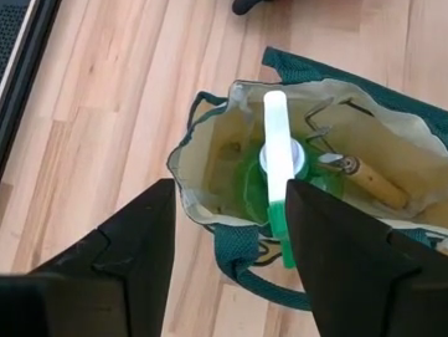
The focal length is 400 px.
Rotating the image by a full turn, which half holds the wooden-handled rake at pixel column 370, row 179, left or right?

right

If someone wants to set a spoon beside the wooden-handled rake at pixel column 370, row 179 on the same side as the gripper, which side, left or right, in the camera's view should they use?

left

